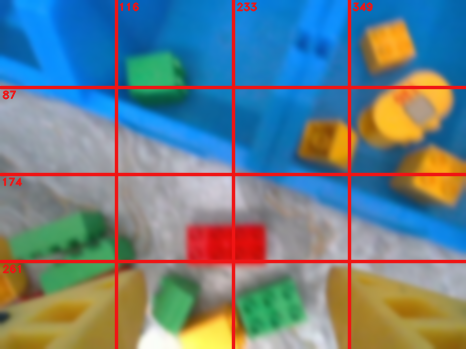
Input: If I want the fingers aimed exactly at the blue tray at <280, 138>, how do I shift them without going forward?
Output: right by 2.6 cm; up by 2.1 cm
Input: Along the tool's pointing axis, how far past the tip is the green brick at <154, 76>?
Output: approximately 17.1 cm
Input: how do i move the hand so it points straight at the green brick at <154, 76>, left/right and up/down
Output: left by 6.4 cm; up by 4.6 cm
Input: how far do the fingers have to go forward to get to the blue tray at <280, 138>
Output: approximately 8.8 cm
